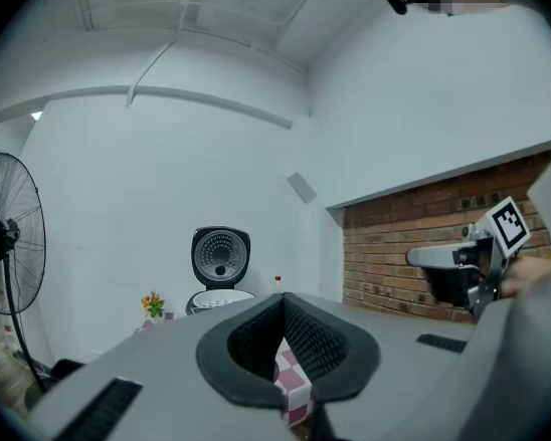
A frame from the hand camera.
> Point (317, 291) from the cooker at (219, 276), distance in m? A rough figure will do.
0.60m
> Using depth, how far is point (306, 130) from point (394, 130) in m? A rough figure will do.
0.64m
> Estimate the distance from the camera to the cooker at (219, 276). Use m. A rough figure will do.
0.64m
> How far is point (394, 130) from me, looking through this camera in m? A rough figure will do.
0.55m
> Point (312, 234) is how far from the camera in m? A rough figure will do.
0.99m
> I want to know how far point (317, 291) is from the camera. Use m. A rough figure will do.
0.87m
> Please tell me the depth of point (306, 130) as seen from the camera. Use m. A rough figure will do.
1.03m
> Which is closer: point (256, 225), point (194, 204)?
Point (194, 204)
